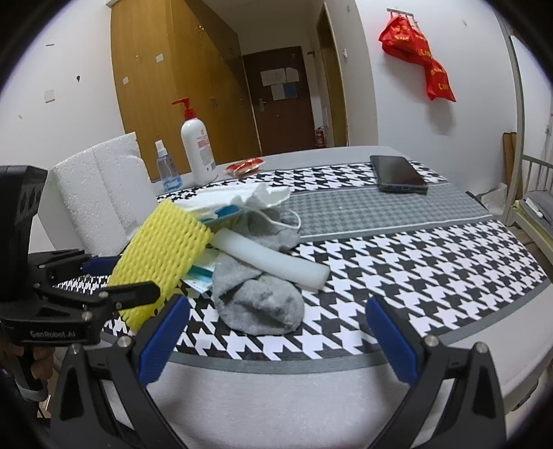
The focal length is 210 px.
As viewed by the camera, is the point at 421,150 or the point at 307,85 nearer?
the point at 421,150

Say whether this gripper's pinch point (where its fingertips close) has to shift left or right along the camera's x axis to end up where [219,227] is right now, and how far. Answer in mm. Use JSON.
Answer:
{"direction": "left", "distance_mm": 52}

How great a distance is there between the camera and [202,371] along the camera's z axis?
10.9 cm

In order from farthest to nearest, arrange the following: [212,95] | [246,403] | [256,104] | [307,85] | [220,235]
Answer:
1. [256,104]
2. [307,85]
3. [212,95]
4. [220,235]
5. [246,403]

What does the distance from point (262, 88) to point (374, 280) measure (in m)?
3.970

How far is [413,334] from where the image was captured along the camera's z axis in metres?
0.066

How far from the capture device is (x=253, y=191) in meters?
0.187

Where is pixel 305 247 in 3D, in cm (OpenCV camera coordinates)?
(2.7, 1.2, 19.9)

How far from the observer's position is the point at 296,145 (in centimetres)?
368.9

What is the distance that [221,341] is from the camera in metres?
0.128

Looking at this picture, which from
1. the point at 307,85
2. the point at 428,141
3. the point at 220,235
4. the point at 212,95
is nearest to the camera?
the point at 220,235

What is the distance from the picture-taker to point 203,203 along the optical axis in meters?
0.181

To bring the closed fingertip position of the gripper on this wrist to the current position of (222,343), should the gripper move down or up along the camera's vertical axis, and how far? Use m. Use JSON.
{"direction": "down", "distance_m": 0.037}

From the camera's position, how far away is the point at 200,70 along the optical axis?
1.416m

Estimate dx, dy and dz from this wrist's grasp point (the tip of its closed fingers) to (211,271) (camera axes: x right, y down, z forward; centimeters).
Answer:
(-5.7, -0.5, 4.4)

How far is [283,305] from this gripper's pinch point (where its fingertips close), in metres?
0.010

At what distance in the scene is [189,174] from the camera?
0.564 metres

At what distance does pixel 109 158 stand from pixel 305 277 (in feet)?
1.035

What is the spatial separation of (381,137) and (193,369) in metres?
1.419

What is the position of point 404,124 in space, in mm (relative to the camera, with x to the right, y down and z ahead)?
(817, -707, 1033)

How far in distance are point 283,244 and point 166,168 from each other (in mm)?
405

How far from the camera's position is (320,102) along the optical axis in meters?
3.173

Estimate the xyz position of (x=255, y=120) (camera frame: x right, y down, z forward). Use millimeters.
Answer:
(-396, -2098, 3463)

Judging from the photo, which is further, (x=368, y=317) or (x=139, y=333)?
(x=368, y=317)

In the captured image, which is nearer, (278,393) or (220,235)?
(278,393)

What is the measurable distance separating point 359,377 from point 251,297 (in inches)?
3.23

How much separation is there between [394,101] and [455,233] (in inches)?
49.71
